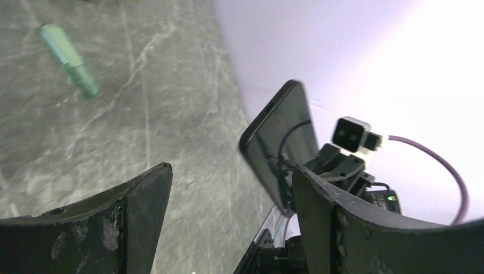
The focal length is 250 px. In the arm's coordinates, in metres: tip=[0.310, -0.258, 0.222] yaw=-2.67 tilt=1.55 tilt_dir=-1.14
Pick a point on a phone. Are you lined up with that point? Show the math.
Phone: pixel (278, 145)
Where the gripper would land if lowered vertically: (45, 218)
Error right in the image ≈ 0.039 m
Error up in the image ≈ 0.034 m
Image right, in the arm's axes = (cos(yaw), sin(yaw)) = (cos(-2.67), sin(-2.67)) = (-0.891, -0.454)
Image up, in the arm's axes = (-sin(yaw), cos(yaw)) = (0.454, -0.891)
Move = error right · image right + error up · image up = 0.039 · (-0.891, -0.454) + 0.034 · (0.454, -0.891) = (-0.019, -0.048) m
Goal = tip + move = (0.310, -0.258) + (-0.019, -0.048) = (0.291, -0.306) m
Distance to move = √((-0.019)² + (-0.048)²) = 0.052 m
Lined up (within 0.02 m)? 0.052 ≥ 0.02, so no
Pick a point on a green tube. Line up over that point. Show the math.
Green tube: pixel (54, 36)
Where the gripper would land if lowered vertically: (45, 218)
Error right in the image ≈ -0.082 m, after correcting for the viewing angle (in raw pixels, the point is right of the landing spot)
Error up in the image ≈ 0.176 m
Image right, in the arm's axes = (cos(yaw), sin(yaw)) = (cos(-2.67), sin(-2.67)) = (-0.891, -0.454)
Image up, in the arm's axes = (-sin(yaw), cos(yaw)) = (0.454, -0.891)
Move = error right · image right + error up · image up = -0.082 · (-0.891, -0.454) + 0.176 · (0.454, -0.891) = (0.153, -0.120) m
Goal = tip + move = (0.310, -0.258) + (0.153, -0.120) = (0.463, -0.378) m
Distance to move = √(0.153² + (-0.120)²) = 0.194 m
Lined up before moving (within 0.02 m)? 0.194 ≥ 0.02, so no
